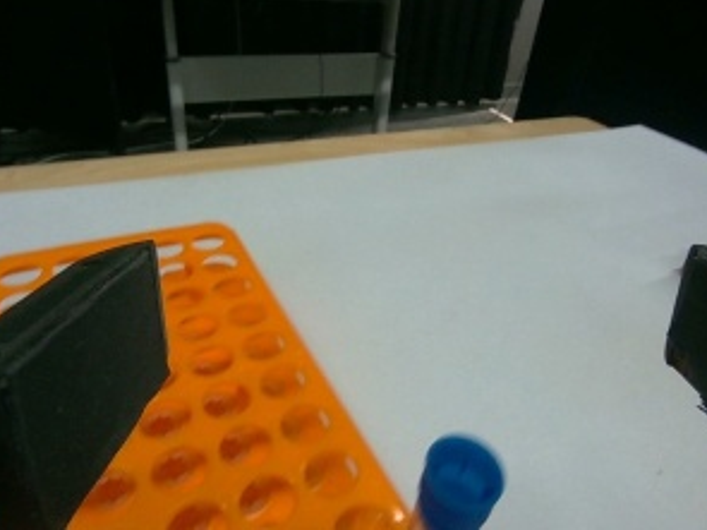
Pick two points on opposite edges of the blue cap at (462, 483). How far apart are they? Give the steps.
Physical size ≈ 1.6 cm
Edge pixels: (420, 483), (502, 483)
Size in the image = 502 − 420 = 82 px
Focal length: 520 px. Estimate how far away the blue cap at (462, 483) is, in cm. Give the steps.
Distance = focal length × physical size ÷ size in the image = 520 × 1.6 ÷ 82 = 10.1 cm
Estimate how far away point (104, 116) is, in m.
1.588
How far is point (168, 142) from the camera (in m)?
2.016
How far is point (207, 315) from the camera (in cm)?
23.9
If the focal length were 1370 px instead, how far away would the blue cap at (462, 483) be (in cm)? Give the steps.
Distance = focal length × physical size ÷ size in the image = 1370 × 1.6 ÷ 82 = 26.7 cm
